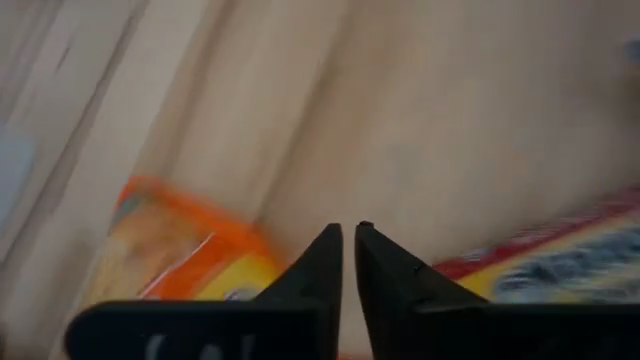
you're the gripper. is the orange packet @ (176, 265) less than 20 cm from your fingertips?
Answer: yep
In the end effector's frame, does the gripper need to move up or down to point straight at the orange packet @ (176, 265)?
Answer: down
